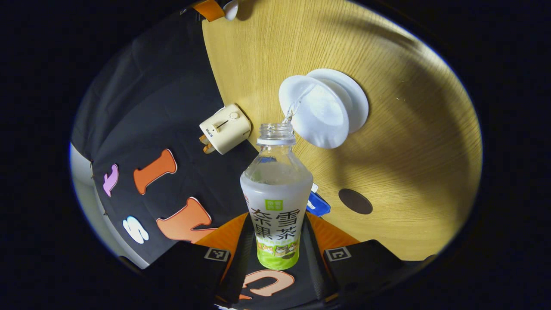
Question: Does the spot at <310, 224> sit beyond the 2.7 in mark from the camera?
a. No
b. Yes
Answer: b. Yes

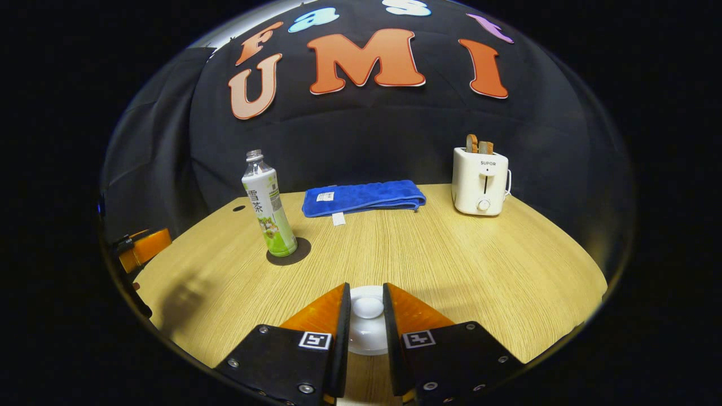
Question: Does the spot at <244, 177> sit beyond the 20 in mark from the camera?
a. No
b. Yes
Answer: a. No

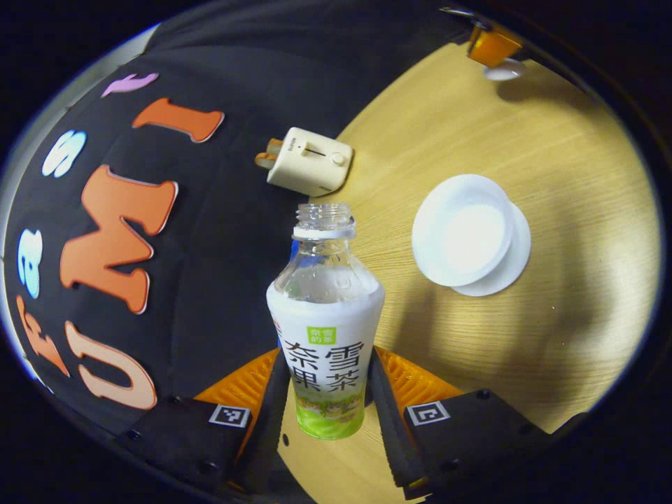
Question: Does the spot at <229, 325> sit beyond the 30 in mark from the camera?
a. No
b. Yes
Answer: a. No

